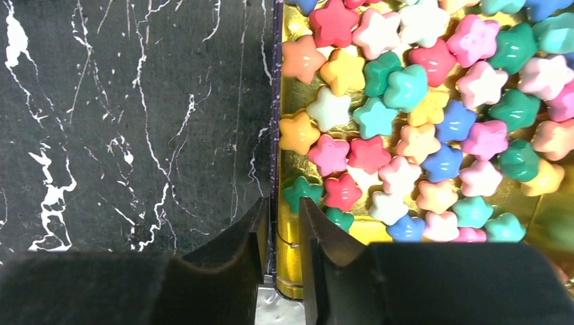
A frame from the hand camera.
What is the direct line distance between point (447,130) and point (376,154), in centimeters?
4.1
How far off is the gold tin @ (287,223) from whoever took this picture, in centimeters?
16.5
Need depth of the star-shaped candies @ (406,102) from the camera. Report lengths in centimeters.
14.5
